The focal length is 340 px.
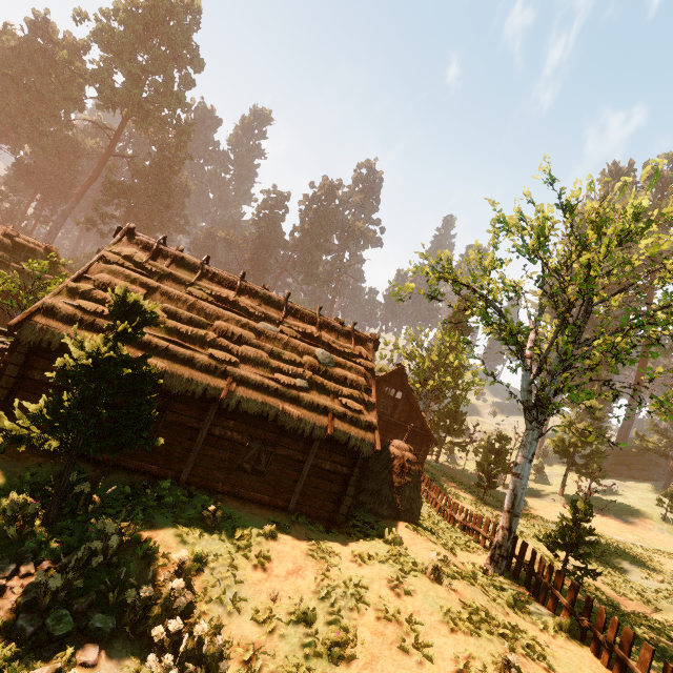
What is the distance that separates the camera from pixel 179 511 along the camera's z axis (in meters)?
10.5

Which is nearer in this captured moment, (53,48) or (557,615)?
(557,615)

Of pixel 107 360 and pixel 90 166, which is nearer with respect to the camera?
pixel 107 360

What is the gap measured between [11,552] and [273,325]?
33.4 feet

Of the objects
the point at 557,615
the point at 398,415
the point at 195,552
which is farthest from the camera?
the point at 398,415

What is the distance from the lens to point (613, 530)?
29281 mm

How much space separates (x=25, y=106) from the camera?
166 feet

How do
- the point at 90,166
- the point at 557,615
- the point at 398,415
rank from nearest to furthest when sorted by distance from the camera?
the point at 557,615
the point at 398,415
the point at 90,166

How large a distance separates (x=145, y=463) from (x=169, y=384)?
2.81 meters

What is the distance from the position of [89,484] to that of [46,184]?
7133 cm

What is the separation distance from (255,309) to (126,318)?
6225 millimetres

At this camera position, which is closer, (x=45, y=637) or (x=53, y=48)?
(x=45, y=637)

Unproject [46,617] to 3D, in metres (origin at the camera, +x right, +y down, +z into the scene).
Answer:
(-5.60, 5.43, 6.50)

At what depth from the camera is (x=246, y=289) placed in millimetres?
15500

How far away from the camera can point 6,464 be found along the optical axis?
9289 mm

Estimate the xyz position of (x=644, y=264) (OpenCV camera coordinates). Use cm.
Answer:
(5567, -1304, 6091)

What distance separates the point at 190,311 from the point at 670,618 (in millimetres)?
25718

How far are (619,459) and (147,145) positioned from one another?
109 m

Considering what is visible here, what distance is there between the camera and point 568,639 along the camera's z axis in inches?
368

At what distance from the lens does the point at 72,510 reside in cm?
906

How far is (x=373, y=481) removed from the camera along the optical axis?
14.7m

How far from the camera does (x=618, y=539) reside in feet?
89.0

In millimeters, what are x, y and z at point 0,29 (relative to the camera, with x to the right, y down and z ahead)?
(-56817, -51838, 56906)
